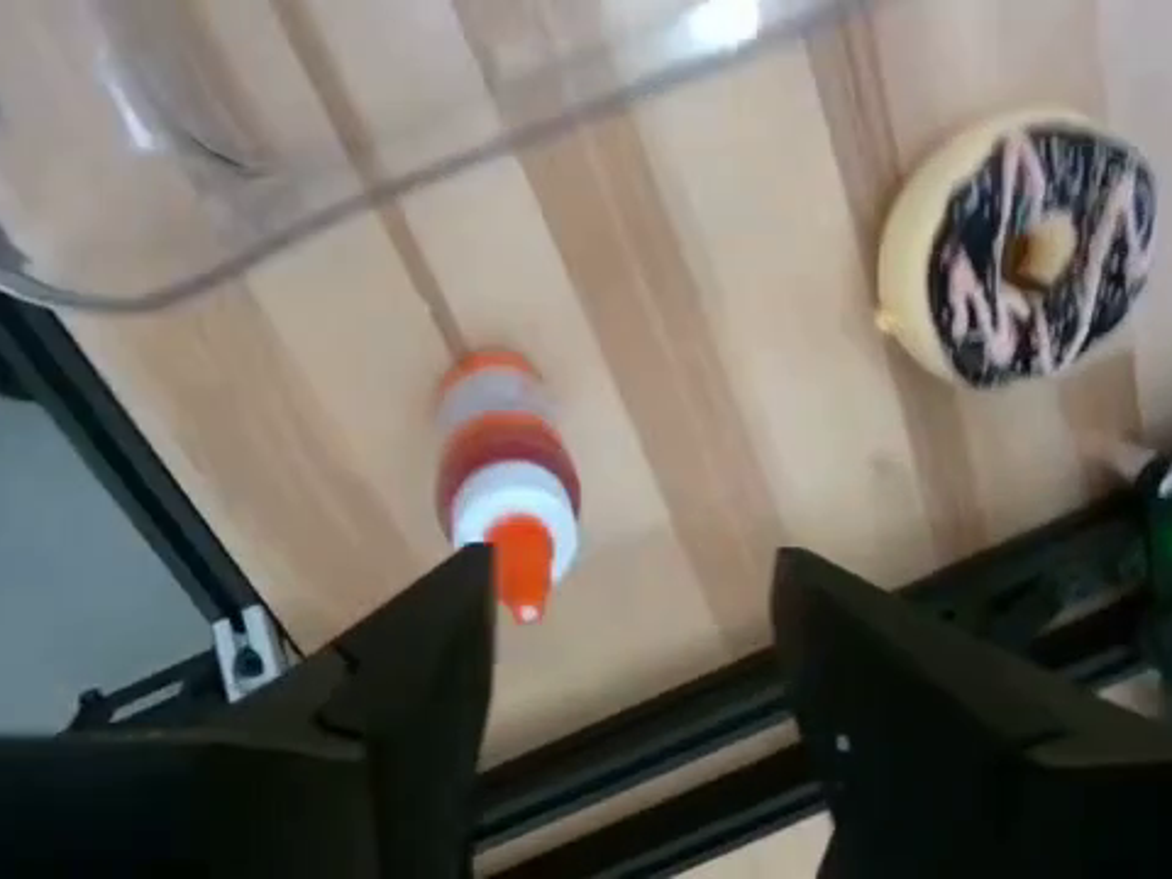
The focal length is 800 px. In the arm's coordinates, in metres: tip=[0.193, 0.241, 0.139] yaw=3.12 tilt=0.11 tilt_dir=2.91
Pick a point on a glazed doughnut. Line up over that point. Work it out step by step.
Glazed doughnut: pixel (1019, 223)
Going straight down, the gripper lands at: (542, 320)
Offset right in the picture ≈ 0.138 m
Offset up in the picture ≈ 0.031 m
Picture right, in the arm's axes = (cos(yaw), sin(yaw)) = (cos(3.12), sin(3.12)) = (-1.000, 0.022)
Picture up, in the arm's axes = (-sin(yaw), cos(yaw)) = (-0.022, -1.000)
Move = offset right × picture right + offset up × picture up = 0.138 × (-1.000, 0.022) + 0.031 × (-0.022, -1.000) = (-0.139, -0.028) m
Goal = tip + move = (0.193, 0.241) + (-0.139, -0.028) = (0.054, 0.213) m
Length of the move = √((-0.139)² + (-0.028)²) = 0.142 m
Lined up before moving (within 0.02 m)? 0.142 ≥ 0.02, so no
